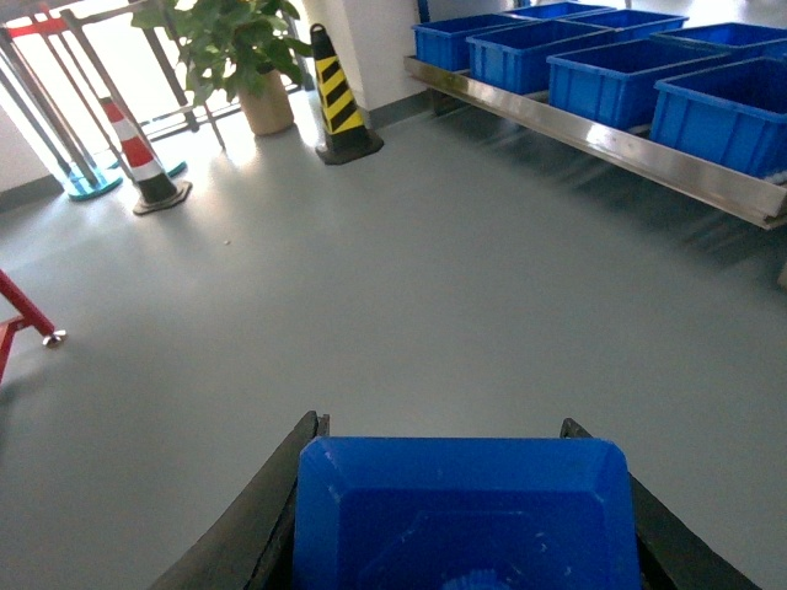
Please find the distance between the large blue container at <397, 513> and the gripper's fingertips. Around 3.9 cm.
